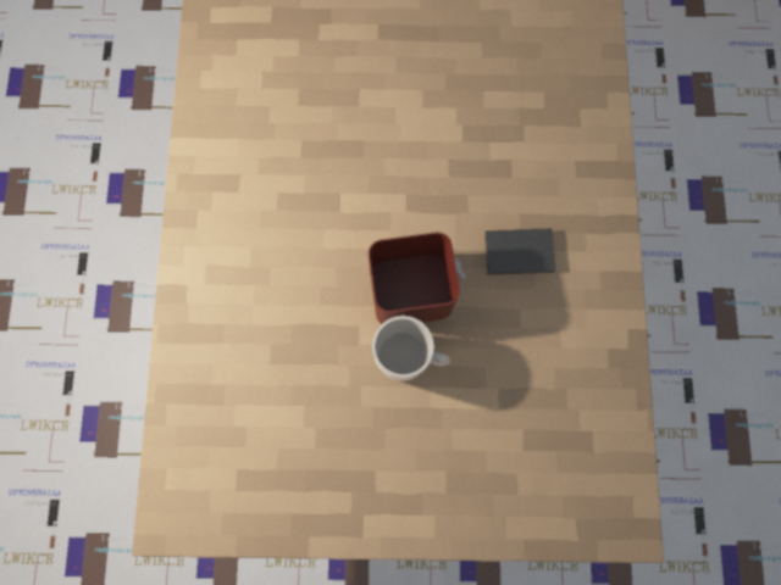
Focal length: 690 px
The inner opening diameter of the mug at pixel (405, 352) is 86 millimeters.
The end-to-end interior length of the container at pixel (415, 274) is 128 millimeters.
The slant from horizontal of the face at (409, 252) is 89°.
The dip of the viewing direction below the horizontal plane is 77°.
